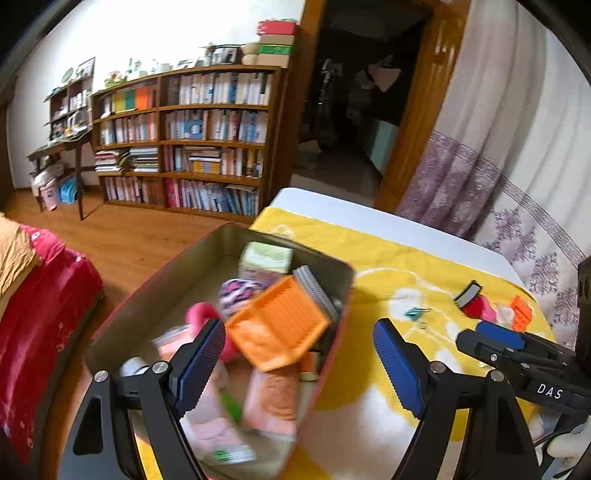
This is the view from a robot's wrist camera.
**Question:** Does the orange duck block fit in 0.2 m of space side to side? Write 1 for yes and 0 for no.
**Answer:** 1

**Question:** What is the depth value of the orange duck block?
**Answer:** 0.157 m

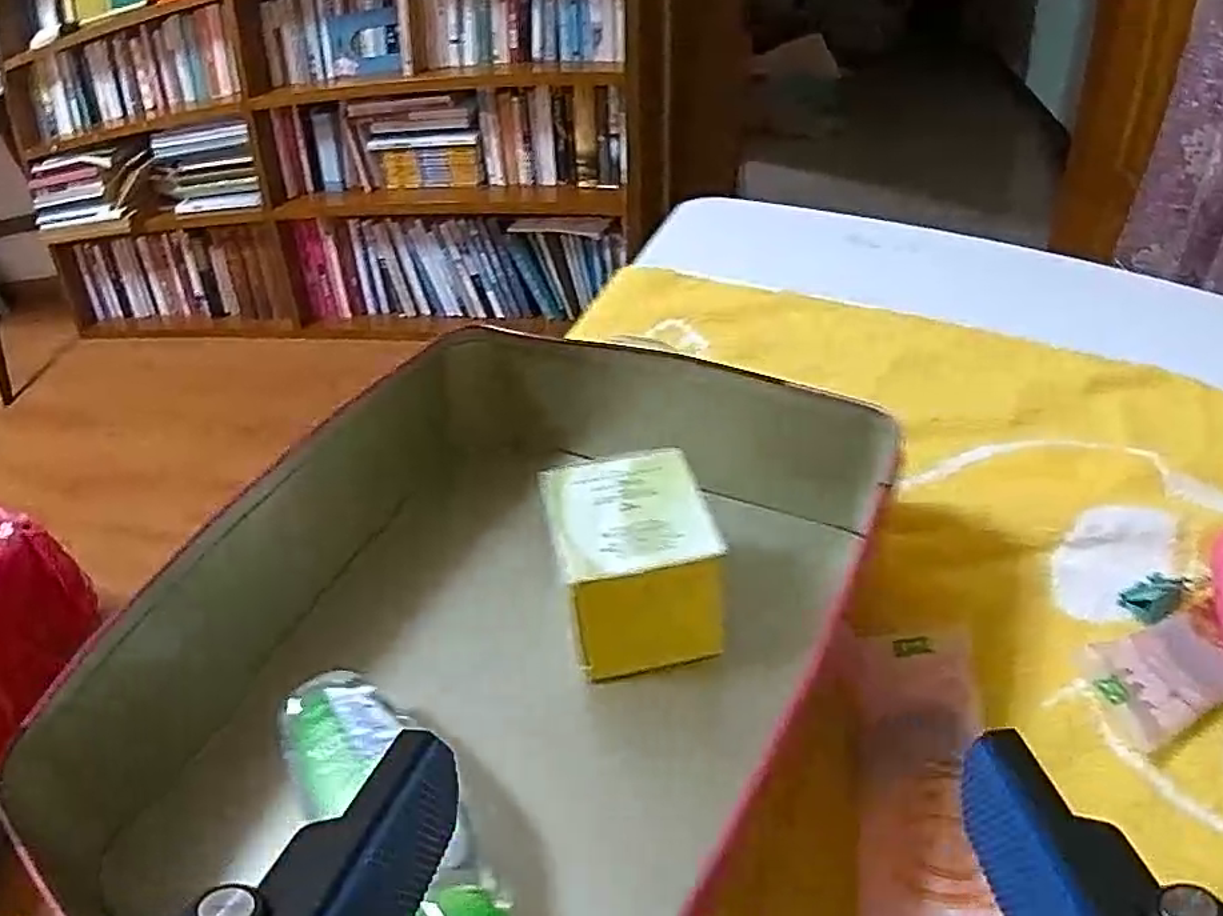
**Question:** Does the yellow box fit in 0.02 m of space side to side? Write 1 for yes and 0 for no.
**Answer:** 0

**Question:** What is the depth value of the yellow box?
**Answer:** 0.221 m

